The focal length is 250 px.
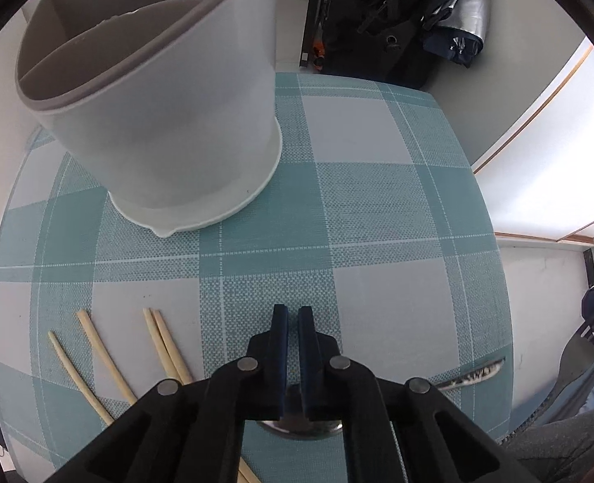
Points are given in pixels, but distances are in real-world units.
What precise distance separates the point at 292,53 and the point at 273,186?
1081 mm

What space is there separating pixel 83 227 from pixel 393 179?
0.220m

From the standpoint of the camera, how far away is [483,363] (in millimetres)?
123

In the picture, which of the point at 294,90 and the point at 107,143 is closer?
the point at 107,143

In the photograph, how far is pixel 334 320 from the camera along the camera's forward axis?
12.9 centimetres

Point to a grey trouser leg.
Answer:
(571, 446)

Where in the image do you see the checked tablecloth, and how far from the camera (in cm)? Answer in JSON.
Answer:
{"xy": [373, 202], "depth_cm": 15.6}

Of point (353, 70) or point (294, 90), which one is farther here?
point (353, 70)

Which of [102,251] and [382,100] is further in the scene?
[382,100]

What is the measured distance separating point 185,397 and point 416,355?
0.398ft

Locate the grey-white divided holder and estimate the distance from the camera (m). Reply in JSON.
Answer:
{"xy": [175, 115], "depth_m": 0.064}

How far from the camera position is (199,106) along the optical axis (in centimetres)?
6.8

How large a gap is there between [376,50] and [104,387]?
43.5cm

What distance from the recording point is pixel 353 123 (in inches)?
7.13

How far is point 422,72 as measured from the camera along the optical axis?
0.295 metres

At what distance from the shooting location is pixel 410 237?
15.0 cm

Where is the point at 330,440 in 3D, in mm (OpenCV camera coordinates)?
(19, 105, 104)

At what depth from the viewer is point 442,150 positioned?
18.2cm

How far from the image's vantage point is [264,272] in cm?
13.5

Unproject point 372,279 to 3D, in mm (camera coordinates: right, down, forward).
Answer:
(43, 21, 138)
